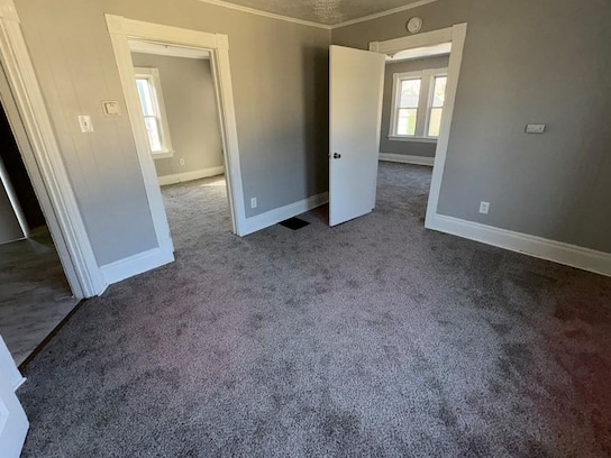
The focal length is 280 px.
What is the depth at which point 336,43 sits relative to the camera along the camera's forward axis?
3.34 meters

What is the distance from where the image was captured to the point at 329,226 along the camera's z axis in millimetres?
3366

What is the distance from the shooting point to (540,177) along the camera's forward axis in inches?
96.0

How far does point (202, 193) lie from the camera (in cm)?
481

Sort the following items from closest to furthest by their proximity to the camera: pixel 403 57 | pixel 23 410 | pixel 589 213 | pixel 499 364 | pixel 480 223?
pixel 23 410, pixel 499 364, pixel 589 213, pixel 480 223, pixel 403 57

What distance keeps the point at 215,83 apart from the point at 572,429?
335cm

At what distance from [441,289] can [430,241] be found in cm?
83

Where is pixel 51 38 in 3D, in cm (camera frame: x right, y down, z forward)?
(-162, -122, 173)

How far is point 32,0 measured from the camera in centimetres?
163

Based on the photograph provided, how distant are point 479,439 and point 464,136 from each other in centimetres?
246

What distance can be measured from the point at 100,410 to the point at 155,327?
56cm

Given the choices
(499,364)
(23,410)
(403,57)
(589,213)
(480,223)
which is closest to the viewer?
(23,410)

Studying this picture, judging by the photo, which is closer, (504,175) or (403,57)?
(504,175)

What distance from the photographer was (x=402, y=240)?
3.00 m

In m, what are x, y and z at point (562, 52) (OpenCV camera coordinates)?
(1.97, -1.37, 2.09)

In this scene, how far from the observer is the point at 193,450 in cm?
124

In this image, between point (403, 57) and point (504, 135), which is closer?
point (504, 135)

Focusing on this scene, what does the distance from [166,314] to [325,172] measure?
8.92ft

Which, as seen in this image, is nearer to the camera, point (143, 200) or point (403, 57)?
point (143, 200)

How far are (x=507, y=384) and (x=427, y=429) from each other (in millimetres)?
538

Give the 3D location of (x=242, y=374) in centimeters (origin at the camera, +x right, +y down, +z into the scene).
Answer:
(-35, 79, 158)

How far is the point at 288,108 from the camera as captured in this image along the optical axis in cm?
324

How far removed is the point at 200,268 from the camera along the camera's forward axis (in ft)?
8.52
